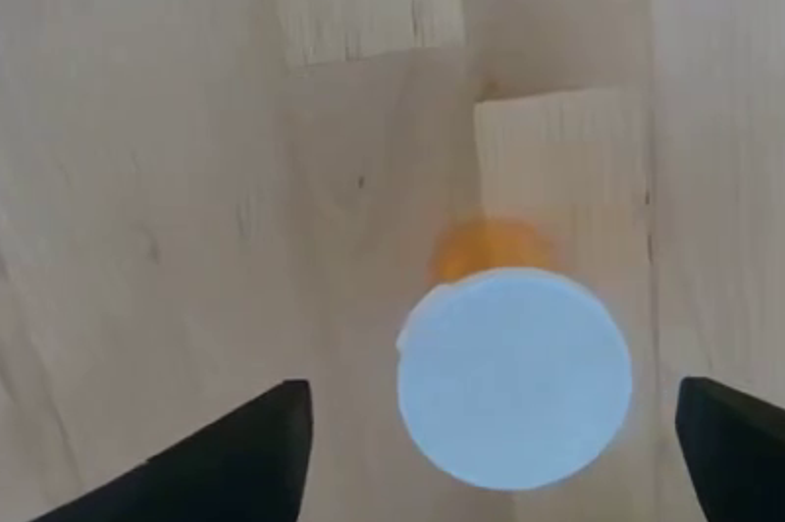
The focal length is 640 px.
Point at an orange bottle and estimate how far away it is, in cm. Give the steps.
Pixel: (513, 377)
Opposite edges: (431, 291), (590, 461)
Apparent size = √((590 - 431)² + (461 - 291)²) = 233 px
Real size ≈ 4.5 cm
Distance = focal length × real size / apparent size = 640 × 4.5 / 233 = 12.4 cm
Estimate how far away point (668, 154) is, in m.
0.171
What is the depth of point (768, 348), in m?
0.188
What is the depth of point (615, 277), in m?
0.182
